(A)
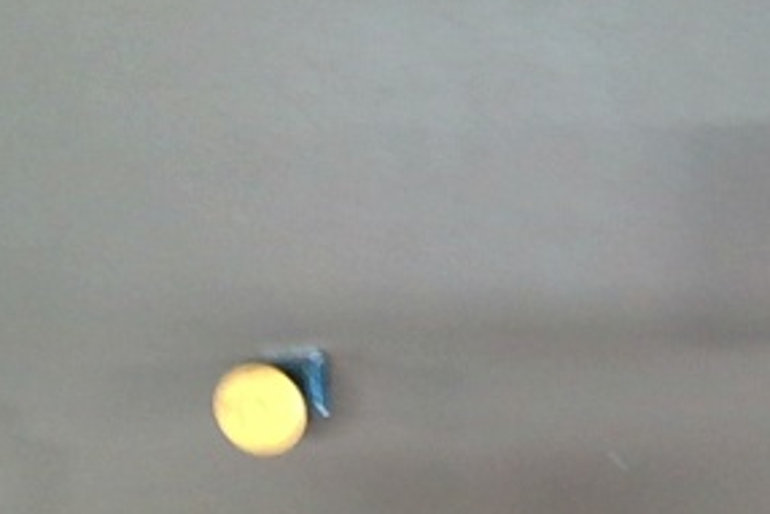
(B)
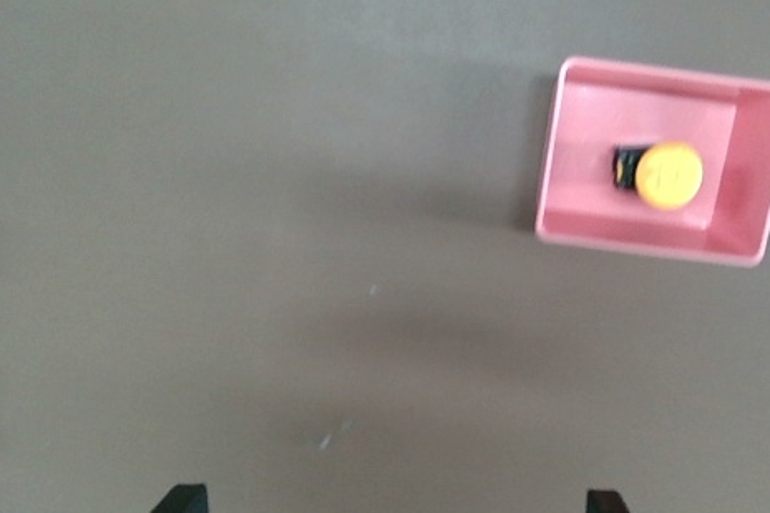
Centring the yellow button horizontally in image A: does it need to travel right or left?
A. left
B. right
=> B
